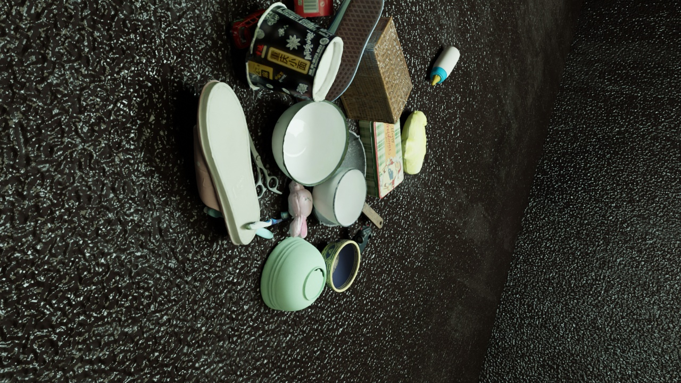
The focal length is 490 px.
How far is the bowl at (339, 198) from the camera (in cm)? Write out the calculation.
Endpoints: (348, 169), (347, 226)
Real span ≈ 11.2 cm
Apparent span = √((348 - 347)² + (226 - 169)²) = 57 px
Distance = focal length · real span / apparent span = 490 · 11.2 / 57 = 96.3 cm
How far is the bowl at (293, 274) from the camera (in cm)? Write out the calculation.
Endpoints: (293, 236), (293, 311)
Real span ≈ 14.5 cm
Apparent span = 311 - 236 = 75 px
Distance = focal length · real span / apparent span = 490 · 14.5 / 75 = 94.7 cm
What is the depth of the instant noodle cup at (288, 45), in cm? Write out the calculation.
Endpoints: (251, 40), (339, 69)
Real span ≈ 14.4 cm
Apparent span = √((339 - 251)² + (69 - 40)²) = 93 px
Distance = focal length · real span / apparent span = 490 · 14.4 / 93 = 75.9 cm
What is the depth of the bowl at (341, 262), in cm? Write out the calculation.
Endpoints: (341, 239), (341, 292)
Real span ≈ 11.4 cm
Apparent span = 292 - 239 = 53 px
Distance = focal length · real span / apparent span = 490 · 11.4 / 53 = 105.4 cm
